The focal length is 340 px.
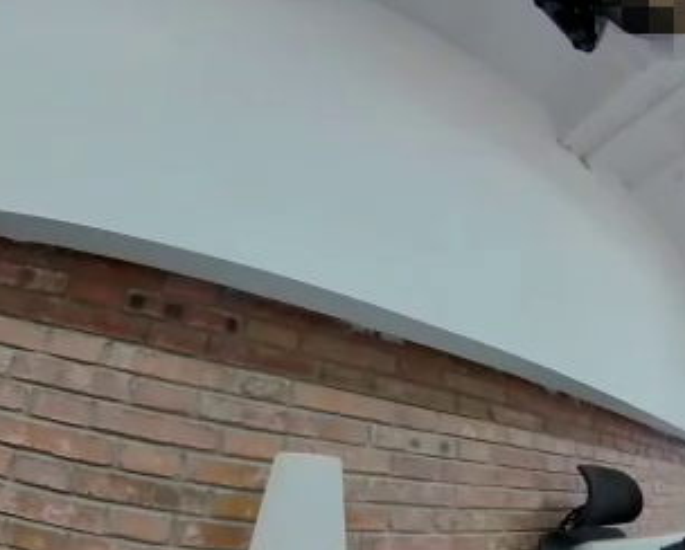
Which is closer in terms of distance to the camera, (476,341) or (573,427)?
(476,341)

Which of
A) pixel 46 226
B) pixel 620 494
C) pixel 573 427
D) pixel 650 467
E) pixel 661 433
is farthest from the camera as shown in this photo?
pixel 661 433

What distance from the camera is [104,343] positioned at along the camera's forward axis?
0.56 m

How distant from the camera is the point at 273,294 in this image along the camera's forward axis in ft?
2.19

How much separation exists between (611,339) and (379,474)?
1.00 metres

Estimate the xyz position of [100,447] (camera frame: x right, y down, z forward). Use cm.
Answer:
(-43.1, 26.9, 46.5)

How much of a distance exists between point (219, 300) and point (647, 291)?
192.0cm

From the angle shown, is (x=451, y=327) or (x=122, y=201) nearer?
(x=122, y=201)

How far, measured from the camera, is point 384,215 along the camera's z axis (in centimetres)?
79.8

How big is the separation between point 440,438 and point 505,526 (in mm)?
323

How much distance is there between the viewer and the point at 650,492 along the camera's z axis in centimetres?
99.3

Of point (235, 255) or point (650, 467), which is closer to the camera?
point (235, 255)

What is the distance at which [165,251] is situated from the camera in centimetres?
58.1

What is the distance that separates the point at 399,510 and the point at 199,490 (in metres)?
0.42

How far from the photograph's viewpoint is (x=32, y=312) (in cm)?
54.0

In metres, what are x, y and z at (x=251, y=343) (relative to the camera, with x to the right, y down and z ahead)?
(-0.186, 0.133, 0.673)

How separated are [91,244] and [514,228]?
108.3 centimetres

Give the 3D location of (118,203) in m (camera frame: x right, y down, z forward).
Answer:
(-0.391, -0.148, 0.570)

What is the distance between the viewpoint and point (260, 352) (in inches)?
26.33

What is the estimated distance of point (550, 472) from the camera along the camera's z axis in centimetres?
80.9

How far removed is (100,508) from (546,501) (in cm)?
112.6

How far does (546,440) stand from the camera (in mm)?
859

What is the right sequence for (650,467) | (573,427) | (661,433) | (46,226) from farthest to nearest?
(661,433)
(650,467)
(573,427)
(46,226)
